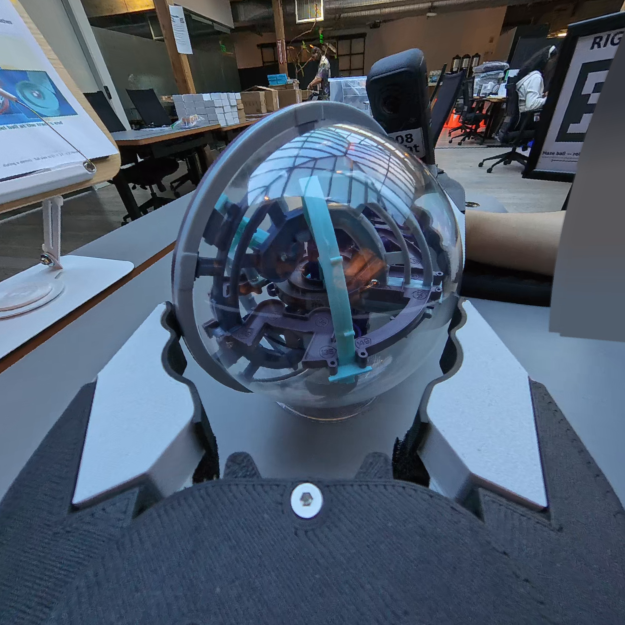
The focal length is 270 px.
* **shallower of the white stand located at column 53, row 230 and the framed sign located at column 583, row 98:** The white stand
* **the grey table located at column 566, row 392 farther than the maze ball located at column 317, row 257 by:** 10.8 cm
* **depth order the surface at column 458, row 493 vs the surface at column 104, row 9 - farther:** The surface at column 104, row 9
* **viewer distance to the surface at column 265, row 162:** 10.8 cm
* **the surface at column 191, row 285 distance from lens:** 11.0 cm
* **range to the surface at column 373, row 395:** 13.7 cm
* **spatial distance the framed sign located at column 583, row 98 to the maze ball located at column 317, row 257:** 93.9 cm
